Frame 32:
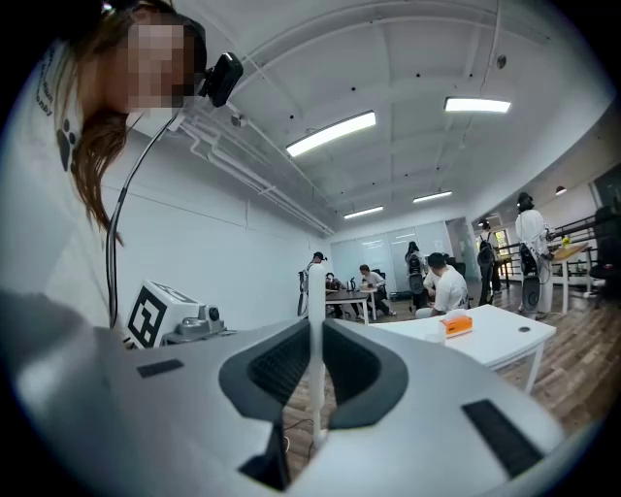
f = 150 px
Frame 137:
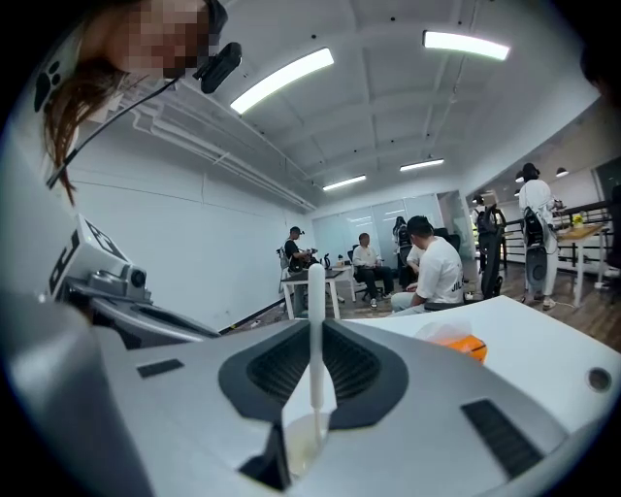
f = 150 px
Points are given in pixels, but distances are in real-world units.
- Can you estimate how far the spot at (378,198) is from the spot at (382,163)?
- 1.17 meters
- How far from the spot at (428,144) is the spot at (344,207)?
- 3.29 meters
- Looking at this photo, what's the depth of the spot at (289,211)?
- 4.31 meters
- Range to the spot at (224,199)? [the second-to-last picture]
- 2.16 meters
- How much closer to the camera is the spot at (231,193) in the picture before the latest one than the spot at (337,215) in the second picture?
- 2.70 meters
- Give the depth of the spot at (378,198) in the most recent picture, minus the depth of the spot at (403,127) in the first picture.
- 2.22 meters
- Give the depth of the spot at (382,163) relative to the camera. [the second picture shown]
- 4.12 meters
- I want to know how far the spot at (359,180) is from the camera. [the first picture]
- 4.03 meters
